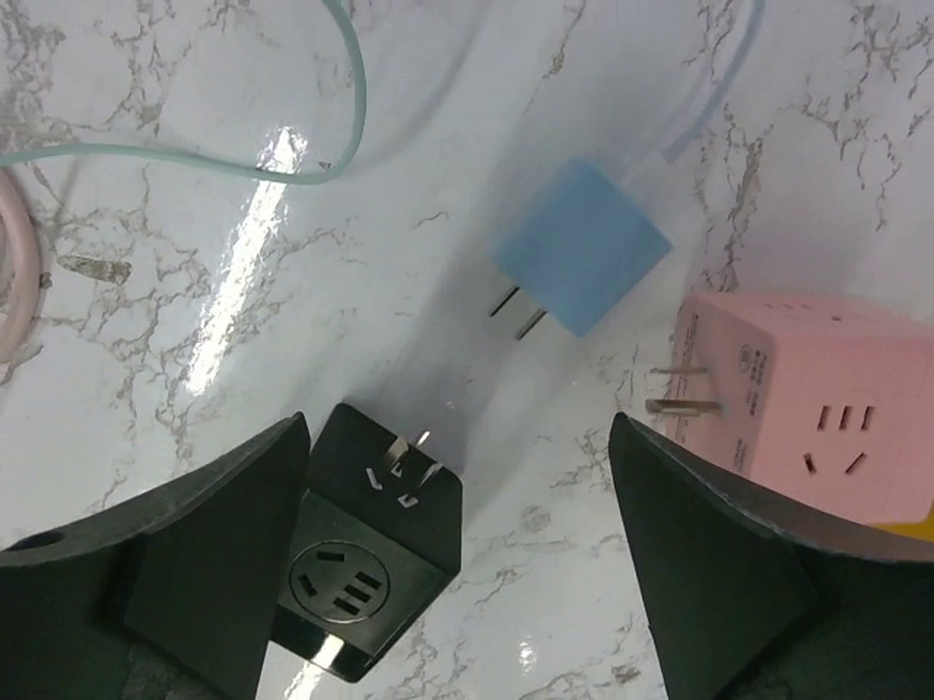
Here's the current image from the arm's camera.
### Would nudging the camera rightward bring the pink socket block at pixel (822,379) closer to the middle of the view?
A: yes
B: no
A

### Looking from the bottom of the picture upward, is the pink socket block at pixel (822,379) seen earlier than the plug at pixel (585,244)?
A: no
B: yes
B

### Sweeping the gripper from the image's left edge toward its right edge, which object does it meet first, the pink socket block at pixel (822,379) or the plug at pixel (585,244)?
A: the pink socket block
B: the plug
B

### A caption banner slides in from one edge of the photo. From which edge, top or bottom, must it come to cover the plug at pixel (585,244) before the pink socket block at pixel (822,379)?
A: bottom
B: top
B

